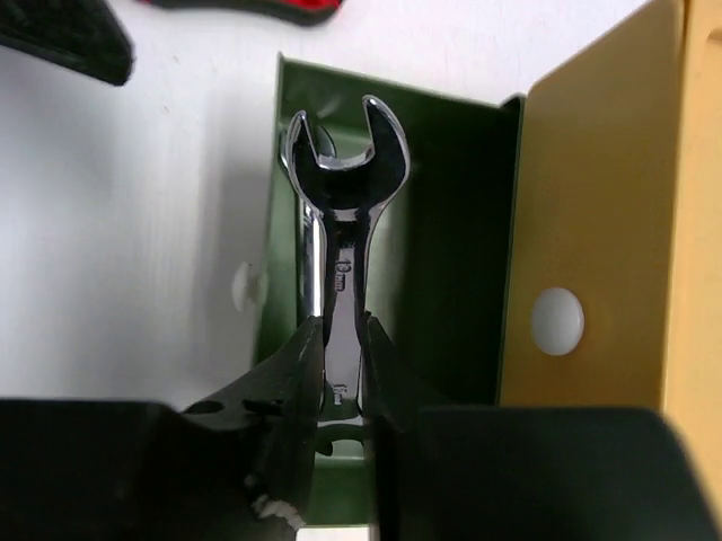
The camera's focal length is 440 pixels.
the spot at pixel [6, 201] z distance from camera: 263 mm
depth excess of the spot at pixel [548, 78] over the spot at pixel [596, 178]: 25 mm
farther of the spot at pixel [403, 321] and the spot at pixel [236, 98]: the spot at pixel [236, 98]
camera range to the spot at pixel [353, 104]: 199 mm
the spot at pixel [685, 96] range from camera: 114 mm
